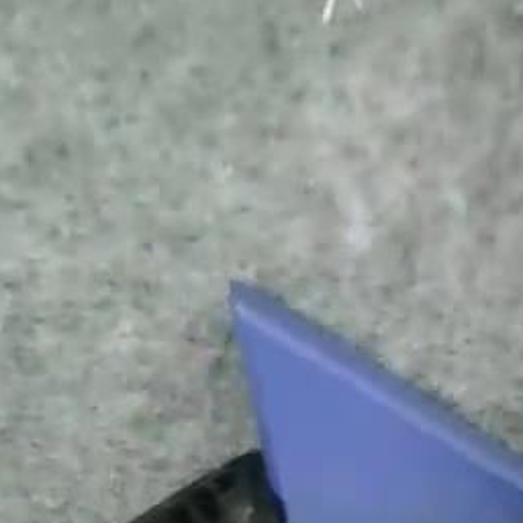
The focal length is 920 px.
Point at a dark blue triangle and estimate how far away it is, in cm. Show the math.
Pixel: (374, 487)
Edges: (278, 510), (521, 455)
Size in pixels = sqrt((521 - 278)**2 + (510 - 455)**2) = 249 px
True size ~ 3.1 cm
Distance = focal length * true size / size in pixels = 920 * 3.1 / 249 = 11.5 cm
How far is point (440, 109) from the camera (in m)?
0.100
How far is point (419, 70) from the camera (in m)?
0.098
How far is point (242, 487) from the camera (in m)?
0.110
